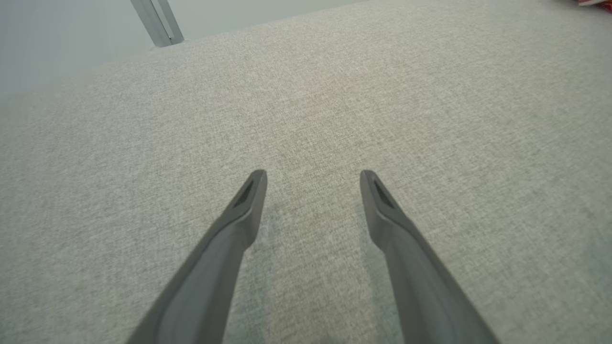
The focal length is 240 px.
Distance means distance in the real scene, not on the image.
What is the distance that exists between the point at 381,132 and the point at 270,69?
0.109 metres

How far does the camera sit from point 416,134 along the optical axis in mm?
140

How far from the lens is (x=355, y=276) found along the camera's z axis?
101 millimetres

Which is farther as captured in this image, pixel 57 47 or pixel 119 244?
pixel 57 47

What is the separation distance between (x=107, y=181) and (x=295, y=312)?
13.2 centimetres

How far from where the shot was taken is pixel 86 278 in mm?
106

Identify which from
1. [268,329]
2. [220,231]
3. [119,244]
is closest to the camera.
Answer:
[220,231]

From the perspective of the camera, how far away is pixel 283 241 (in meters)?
0.110

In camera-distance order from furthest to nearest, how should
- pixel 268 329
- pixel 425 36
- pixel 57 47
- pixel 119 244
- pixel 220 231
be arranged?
pixel 57 47
pixel 425 36
pixel 119 244
pixel 268 329
pixel 220 231

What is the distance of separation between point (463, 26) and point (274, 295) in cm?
29.1

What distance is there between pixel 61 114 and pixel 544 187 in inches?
13.52

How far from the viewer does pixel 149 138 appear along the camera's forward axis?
0.506ft

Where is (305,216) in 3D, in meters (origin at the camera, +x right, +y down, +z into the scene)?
(0.000, 0.026, 0.116)

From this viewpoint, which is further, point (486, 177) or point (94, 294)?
point (486, 177)

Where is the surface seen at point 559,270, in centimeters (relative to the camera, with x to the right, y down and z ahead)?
(11.6, 4.8, 9.9)

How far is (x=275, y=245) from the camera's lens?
0.358 ft

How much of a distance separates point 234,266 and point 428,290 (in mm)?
54

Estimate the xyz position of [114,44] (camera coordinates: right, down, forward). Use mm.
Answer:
(-400, -254, 469)

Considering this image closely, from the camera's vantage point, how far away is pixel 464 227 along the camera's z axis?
110 millimetres

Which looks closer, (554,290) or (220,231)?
(220,231)

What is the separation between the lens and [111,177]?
13.8 centimetres

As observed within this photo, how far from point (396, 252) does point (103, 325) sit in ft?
0.412

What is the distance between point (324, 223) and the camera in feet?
0.372
